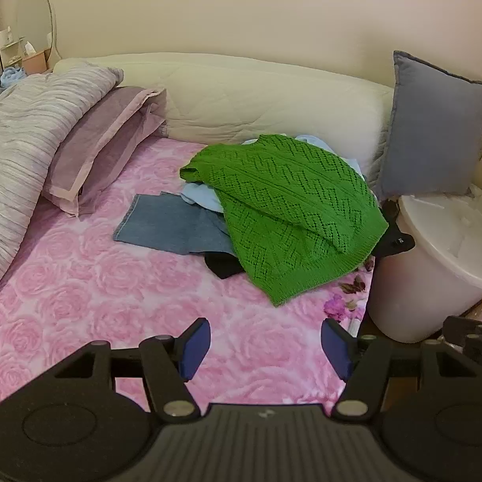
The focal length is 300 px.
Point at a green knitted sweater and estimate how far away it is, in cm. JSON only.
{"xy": [291, 214], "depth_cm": 57.1}
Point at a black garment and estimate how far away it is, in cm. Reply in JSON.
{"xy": [222, 263], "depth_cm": 61.7}
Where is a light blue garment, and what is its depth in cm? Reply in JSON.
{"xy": [200, 196], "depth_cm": 68.1}
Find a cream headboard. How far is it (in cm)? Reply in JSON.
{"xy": [264, 99], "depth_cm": 77.7}
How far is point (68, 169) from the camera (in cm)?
64.0
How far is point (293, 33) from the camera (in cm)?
77.5
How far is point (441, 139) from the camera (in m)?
0.687
